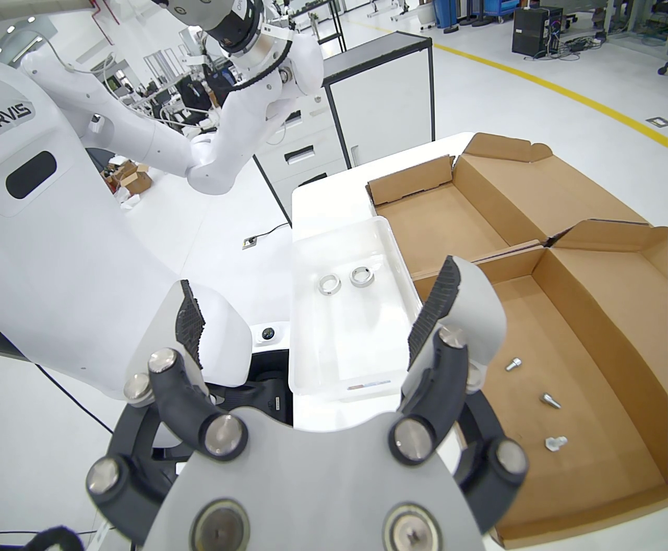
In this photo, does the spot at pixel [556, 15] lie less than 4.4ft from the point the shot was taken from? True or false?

False

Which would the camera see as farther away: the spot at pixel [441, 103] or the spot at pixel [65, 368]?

The spot at pixel [441, 103]

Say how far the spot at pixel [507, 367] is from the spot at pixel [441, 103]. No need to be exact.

Approximately 10ft

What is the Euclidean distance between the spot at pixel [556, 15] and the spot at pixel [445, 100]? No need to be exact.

Approximately 5ft

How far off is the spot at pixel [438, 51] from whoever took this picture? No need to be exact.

Approximately 12ft

